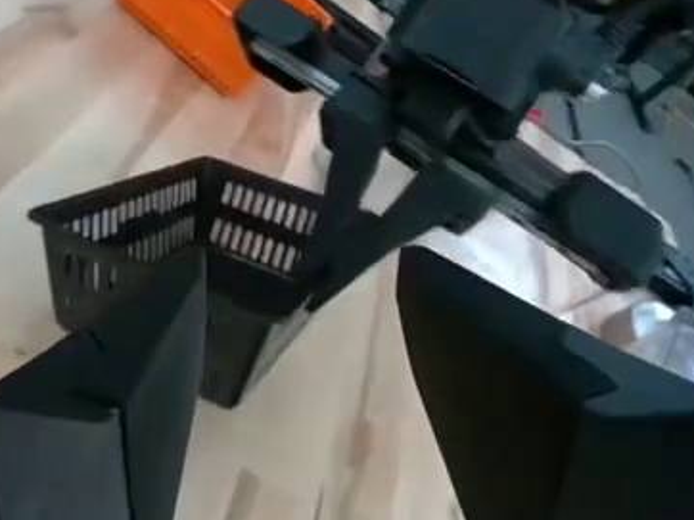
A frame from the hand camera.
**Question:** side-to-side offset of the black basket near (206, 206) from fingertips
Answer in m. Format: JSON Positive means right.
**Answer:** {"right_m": -0.039}

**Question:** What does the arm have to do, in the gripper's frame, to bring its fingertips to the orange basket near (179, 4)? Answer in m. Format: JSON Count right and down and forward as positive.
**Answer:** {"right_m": -0.072, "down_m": -0.012, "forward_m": 0.385}

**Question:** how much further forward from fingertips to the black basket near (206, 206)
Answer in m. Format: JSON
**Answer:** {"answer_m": 0.204}

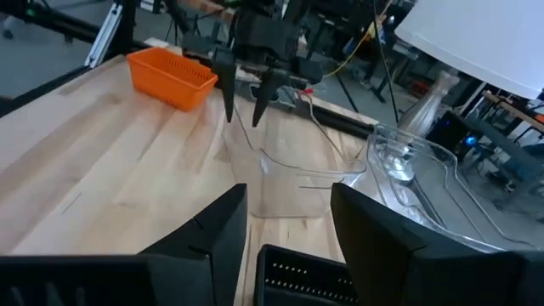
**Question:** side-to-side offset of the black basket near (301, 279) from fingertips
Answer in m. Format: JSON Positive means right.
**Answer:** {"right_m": 0.022}

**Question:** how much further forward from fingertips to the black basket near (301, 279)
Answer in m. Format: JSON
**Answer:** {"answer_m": 0.134}

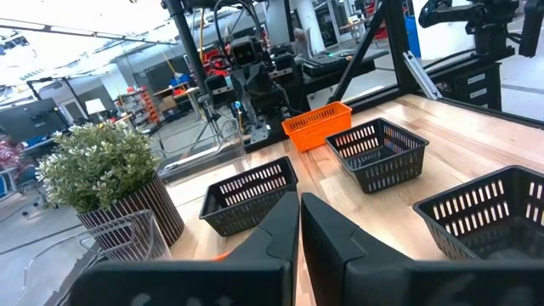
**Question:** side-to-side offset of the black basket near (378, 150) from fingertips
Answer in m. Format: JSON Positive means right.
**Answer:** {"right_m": 0.181}

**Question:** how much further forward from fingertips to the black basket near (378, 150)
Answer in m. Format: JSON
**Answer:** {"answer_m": 0.385}

